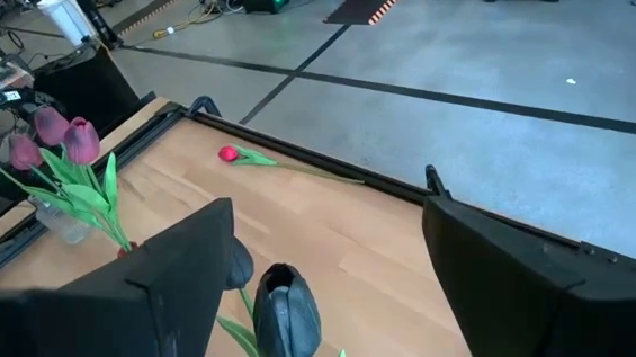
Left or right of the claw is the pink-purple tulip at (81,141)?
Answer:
left
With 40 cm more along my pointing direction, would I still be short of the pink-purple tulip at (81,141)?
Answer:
No.
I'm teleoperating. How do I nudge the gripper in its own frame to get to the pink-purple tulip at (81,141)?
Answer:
Left 22.0 cm, down 6.1 cm, forward 24.4 cm.
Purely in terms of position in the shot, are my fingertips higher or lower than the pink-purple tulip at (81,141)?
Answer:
Lower.
